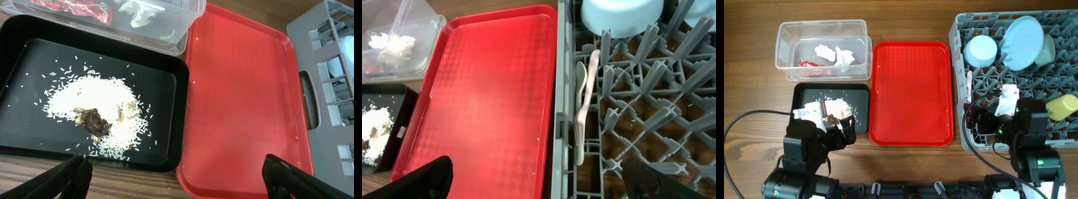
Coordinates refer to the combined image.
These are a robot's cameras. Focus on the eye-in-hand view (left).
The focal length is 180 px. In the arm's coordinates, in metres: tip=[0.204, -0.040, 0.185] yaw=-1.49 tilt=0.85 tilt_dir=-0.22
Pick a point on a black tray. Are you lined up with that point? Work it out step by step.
Black tray: pixel (33, 55)
Spot straight below the gripper: (135, 163)
Offset right in the image ~ -0.165 m
Offset up in the image ~ 0.152 m
Image right, in the arm's axes = (cos(yaw), sin(yaw)) = (cos(-1.49), sin(-1.49)) = (0.081, -0.997)
Image up, in the arm's axes = (-sin(yaw), cos(yaw)) = (0.997, 0.081)
Move = offset right * image right + offset up * image up = -0.165 * (0.081, -0.997) + 0.152 * (0.997, 0.081) = (0.138, 0.177) m
Target = tip + move = (0.204, -0.040) + (0.138, 0.177) = (0.342, 0.137) m
Distance to move = sqrt(0.138**2 + 0.177**2) = 0.224 m
Lined up (within 0.02 m)? 0.224 >= 0.02, so no
